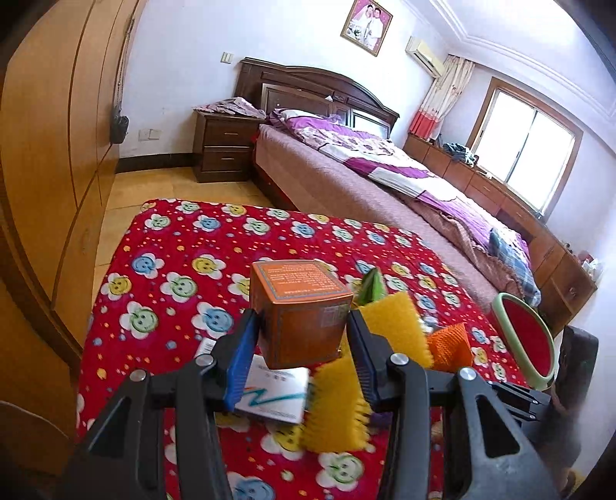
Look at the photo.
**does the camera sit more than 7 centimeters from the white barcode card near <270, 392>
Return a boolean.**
true

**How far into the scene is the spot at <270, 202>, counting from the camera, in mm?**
about 1554 millimeters

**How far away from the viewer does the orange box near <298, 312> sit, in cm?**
about 10.3 centimeters

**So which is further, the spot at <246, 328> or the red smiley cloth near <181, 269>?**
the red smiley cloth near <181, 269>

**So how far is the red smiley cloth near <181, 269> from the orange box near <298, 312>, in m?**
about 0.192 meters

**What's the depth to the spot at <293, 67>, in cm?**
about 155.9 centimeters

